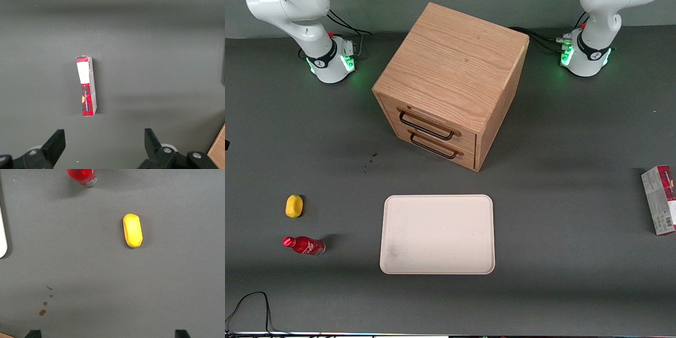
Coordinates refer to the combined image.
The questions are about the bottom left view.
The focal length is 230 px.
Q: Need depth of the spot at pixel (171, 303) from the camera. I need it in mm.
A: 605 mm
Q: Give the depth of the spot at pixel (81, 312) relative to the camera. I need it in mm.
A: 617 mm
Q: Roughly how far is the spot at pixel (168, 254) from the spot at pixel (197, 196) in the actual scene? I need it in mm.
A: 161 mm
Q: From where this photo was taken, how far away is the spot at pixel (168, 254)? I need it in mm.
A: 584 mm
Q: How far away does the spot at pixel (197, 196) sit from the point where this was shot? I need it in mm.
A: 558 mm
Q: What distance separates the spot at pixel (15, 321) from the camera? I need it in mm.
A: 627 mm
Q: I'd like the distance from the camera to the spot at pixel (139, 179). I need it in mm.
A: 556 mm
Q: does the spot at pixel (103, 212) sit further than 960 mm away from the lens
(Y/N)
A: N
